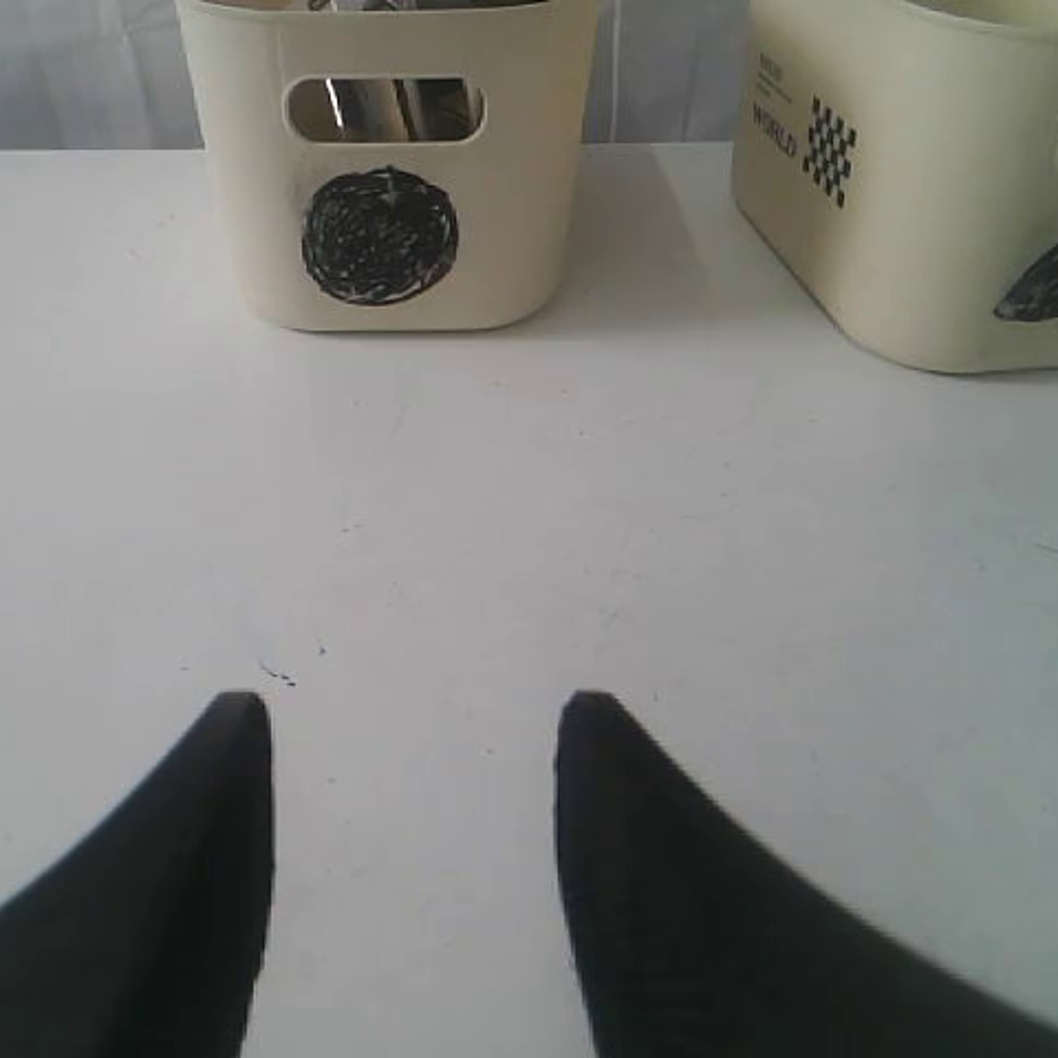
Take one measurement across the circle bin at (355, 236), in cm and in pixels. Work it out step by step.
True span ≈ 15.6 cm
Edge pixels: (210, 165), (576, 165)
Apparent span = 576 − 210 = 366 px
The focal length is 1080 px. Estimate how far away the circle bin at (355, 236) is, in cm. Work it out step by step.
Depth = focal length × true span / apparent span = 1080 × 15.6 / 366 = 46.0 cm
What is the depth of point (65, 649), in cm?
34.4
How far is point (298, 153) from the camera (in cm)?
43.6
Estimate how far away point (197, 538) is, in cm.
38.7
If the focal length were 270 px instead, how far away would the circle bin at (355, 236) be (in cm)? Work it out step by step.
Depth = focal length × true span / apparent span = 270 × 15.6 / 366 = 11.5 cm
